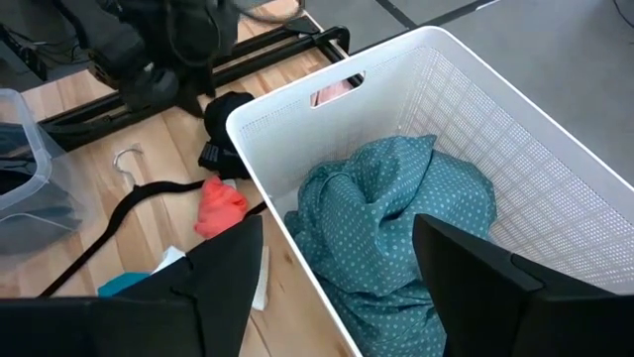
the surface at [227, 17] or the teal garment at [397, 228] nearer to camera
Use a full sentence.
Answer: For the surface at [227, 17] versus the teal garment at [397, 228], closer to the camera is the teal garment at [397, 228].
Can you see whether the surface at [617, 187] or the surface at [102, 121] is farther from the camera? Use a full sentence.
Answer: Comparing how far the surface at [617, 187] and the surface at [102, 121] are from the camera, the farther is the surface at [102, 121].
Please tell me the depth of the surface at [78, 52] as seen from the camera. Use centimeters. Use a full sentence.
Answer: The surface at [78, 52] has a depth from the camera of 148.2 cm.
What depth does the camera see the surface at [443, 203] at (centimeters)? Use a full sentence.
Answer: The camera sees the surface at [443, 203] at a depth of 31.9 cm.
